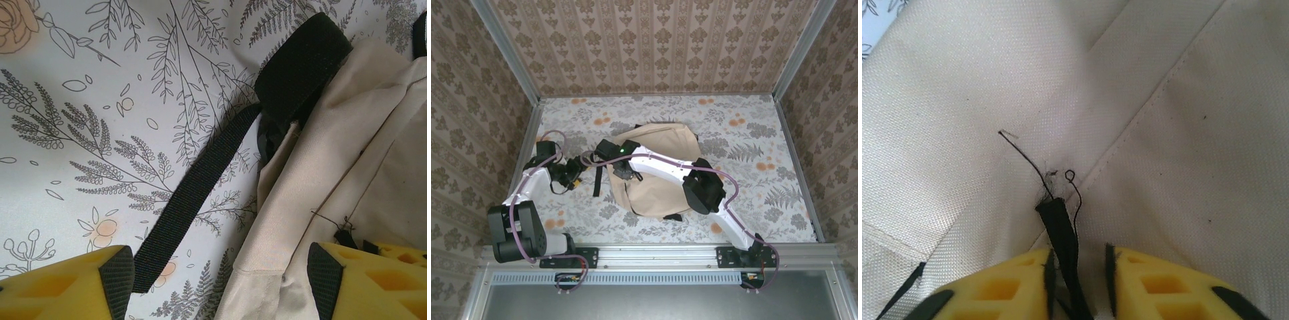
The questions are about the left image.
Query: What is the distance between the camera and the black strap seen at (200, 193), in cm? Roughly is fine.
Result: roughly 17 centimetres
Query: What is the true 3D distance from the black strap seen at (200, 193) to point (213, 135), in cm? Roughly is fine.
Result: roughly 4 centimetres
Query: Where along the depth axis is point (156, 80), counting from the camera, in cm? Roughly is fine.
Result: roughly 13 centimetres
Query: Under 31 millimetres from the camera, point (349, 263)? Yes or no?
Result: no
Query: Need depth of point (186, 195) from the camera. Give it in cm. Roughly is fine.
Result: roughly 16 centimetres
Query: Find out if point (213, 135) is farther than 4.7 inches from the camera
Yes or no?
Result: yes
